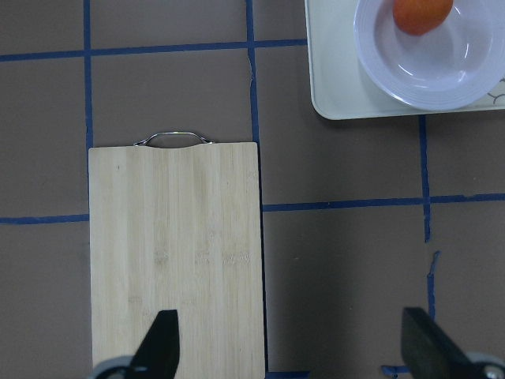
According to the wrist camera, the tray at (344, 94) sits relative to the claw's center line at 6.1 inches up.
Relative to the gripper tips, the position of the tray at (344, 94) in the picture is higher.
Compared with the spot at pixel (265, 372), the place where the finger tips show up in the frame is higher.
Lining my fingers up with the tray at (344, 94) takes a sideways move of 4.6 inches right.
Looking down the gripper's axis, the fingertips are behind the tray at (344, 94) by 15.6 inches.
